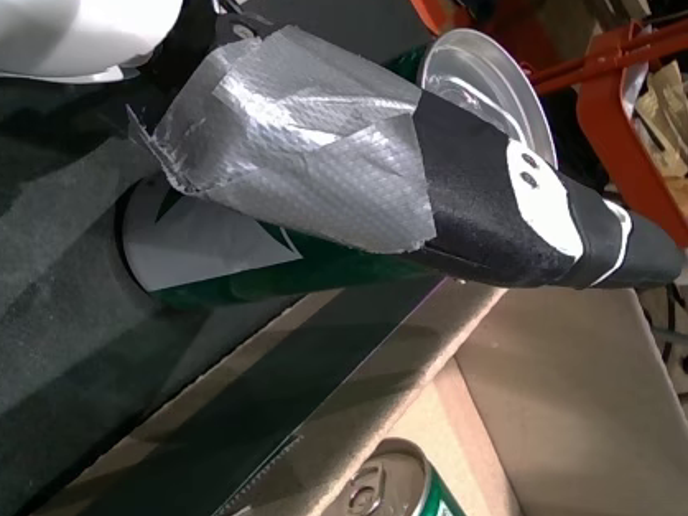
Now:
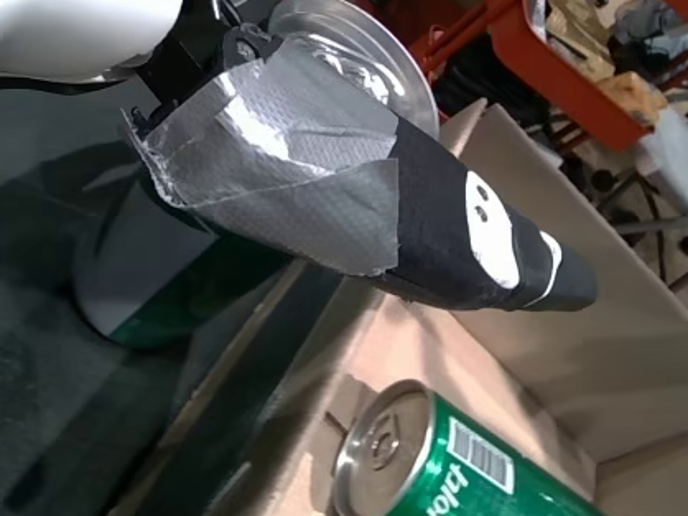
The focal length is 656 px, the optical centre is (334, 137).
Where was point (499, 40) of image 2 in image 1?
[584, 101]
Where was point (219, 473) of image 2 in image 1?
[213, 496]
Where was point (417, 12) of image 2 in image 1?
[511, 43]
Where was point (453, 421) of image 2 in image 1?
[442, 506]
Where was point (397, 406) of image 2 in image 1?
[387, 461]
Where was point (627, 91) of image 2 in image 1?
out of view
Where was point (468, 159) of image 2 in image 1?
hidden
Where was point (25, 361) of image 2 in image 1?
[54, 289]
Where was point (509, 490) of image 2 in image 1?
out of view
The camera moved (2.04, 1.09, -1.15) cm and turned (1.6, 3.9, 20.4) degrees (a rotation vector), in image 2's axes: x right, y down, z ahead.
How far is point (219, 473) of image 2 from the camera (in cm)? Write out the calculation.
Same point in image 1: (213, 496)
Lens distortion: small
Without the rotation = (213, 496) rotated by (-1.6, -3.9, -20.4) degrees = (305, 551)
Parallax in x = 305 − 219 = 86 px
Pixels from centre = 305 − 334 = -29 px
Depth = (focal length × move right − pixels from centre × move ahead) ÷ parallax = (656 × 2.04 − (-29) × (-1.15)) ÷ 86 = (1338.24 − 33.35) ÷ 86 = 1304.89 ÷ 86 = 15.2 cm
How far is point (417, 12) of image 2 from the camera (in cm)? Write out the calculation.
Same point in image 1: (511, 43)
Lens distortion: small
Without the rotation = (511, 43) rotated by (-1.6, -3.9, -20.4) degrees = (425, 16)
Parallax in x = 425 − 417 = 8 px, too small to triangulate
Depth by eye ≈ 216.4 cm
